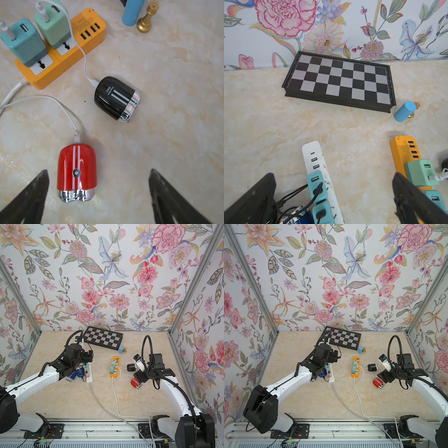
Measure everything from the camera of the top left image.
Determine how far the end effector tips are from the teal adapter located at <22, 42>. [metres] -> 0.168 m
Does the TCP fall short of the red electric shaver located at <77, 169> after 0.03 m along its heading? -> yes
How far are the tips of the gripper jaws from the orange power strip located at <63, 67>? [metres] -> 0.181 m
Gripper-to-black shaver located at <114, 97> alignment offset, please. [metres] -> right: 0.024 m, then up: 0.014 m
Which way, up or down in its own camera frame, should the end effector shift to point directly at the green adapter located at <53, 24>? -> up
